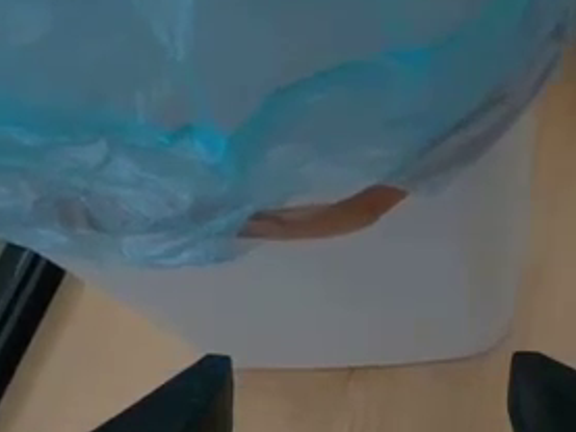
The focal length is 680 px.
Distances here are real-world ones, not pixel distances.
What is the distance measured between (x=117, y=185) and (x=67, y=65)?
0.029 metres

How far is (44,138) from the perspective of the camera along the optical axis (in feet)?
0.483

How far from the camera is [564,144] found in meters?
0.390

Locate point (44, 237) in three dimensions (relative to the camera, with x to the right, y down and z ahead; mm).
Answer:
(-60, 6, 170)

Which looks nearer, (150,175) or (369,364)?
(150,175)

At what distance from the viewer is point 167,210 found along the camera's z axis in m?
0.152

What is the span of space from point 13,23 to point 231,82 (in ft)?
0.136

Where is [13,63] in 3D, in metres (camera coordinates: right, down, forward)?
(-0.053, -0.029, 0.135)

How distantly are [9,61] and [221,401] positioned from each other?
0.084 metres

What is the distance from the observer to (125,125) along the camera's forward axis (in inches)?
5.55

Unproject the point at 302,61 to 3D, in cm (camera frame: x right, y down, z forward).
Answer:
(0.3, -2.9, 12.8)

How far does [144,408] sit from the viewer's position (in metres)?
0.083

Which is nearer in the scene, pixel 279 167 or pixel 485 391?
pixel 279 167

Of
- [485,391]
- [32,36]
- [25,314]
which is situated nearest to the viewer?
[32,36]

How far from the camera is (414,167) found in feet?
0.473

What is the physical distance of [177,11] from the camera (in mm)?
122

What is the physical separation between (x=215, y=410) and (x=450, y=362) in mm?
281

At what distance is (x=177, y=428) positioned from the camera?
7.6 centimetres

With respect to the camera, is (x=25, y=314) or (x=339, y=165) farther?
(x=25, y=314)

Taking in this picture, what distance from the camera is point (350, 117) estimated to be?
5.34 inches

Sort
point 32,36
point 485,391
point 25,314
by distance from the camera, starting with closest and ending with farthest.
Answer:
point 32,36
point 485,391
point 25,314

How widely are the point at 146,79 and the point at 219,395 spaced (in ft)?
0.226
